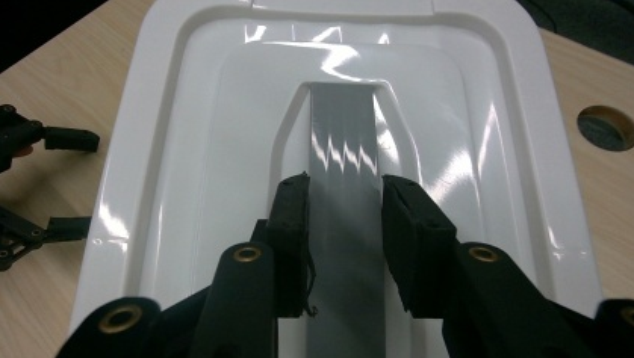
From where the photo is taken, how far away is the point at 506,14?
0.565 feet

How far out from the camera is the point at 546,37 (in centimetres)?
34.5

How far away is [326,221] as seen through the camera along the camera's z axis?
10.0 cm

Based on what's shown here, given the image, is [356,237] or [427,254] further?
[356,237]

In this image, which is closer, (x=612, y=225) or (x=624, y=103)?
(x=612, y=225)

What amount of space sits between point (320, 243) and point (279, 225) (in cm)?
2.5

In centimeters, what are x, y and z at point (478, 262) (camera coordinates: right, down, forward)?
(3.3, 1.7, 6.7)

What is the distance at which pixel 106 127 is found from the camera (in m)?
0.334

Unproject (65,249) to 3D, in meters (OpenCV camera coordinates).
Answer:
(-0.214, 0.061, 0.278)

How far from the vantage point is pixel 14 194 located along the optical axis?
30.9cm

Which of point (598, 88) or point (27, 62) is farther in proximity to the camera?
point (27, 62)

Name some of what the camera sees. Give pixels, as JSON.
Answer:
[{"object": "rimmed lid", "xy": [185, 135]}, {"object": "flat grey handle strip", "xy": [342, 142]}]

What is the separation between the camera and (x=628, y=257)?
247 millimetres

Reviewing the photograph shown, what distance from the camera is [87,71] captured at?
368 millimetres

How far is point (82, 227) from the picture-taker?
0.254 metres

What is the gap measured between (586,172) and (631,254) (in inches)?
2.75

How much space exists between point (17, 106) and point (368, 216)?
43.3 cm

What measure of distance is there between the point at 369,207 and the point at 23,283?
31.5 centimetres
